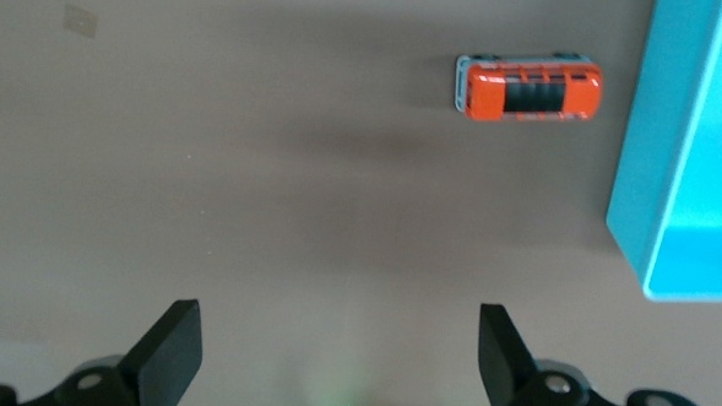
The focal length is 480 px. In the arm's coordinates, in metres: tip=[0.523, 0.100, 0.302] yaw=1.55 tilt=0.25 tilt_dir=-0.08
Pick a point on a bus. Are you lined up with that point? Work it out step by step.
Bus: pixel (528, 87)
Where the gripper would land: (364, 93)
Offset right in the image ≈ 0.135 m
Offset up in the image ≈ 0.016 m
Image right, in the arm's axes = (cos(yaw), sin(yaw)) = (cos(1.55), sin(1.55)) = (0.021, 1.000)
Image up, in the arm's axes = (-sin(yaw), cos(yaw)) = (-1.000, 0.021)
Move = offset right × image right + offset up × image up = 0.135 × (0.021, 1.000) + 0.016 × (-1.000, 0.021) = (-0.013, 0.135) m
Goal = tip + move = (0.523, 0.100) + (-0.013, 0.135) = (0.510, 0.235) m
Length of the move = √((-0.013)² + 0.135²) = 0.136 m
Lined up (within 0.02 m)? 0.136 ≥ 0.02, so no
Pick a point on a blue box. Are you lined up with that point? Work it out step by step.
Blue box: pixel (698, 111)
Where the gripper would land: (364, 93)
Offset right in the image ≈ 0.230 m
Offset up in the image ≈ 0.017 m, after correcting for the viewing angle (in raw pixels, the point is below the landing spot)
Image right, in the arm's axes = (cos(yaw), sin(yaw)) = (cos(1.55), sin(1.55)) = (0.021, 1.000)
Image up, in the arm's axes = (-sin(yaw), cos(yaw)) = (-1.000, 0.021)
Move = offset right × image right + offset up × image up = 0.230 × (0.021, 1.000) + 0.017 × (-1.000, 0.021) = (-0.012, 0.230) m
Goal = tip + move = (0.523, 0.100) + (-0.012, 0.230) = (0.511, 0.330) m
Length of the move = √((-0.012)² + 0.230²) = 0.230 m
Lined up (within 0.02 m)? 0.230 ≥ 0.02, so no
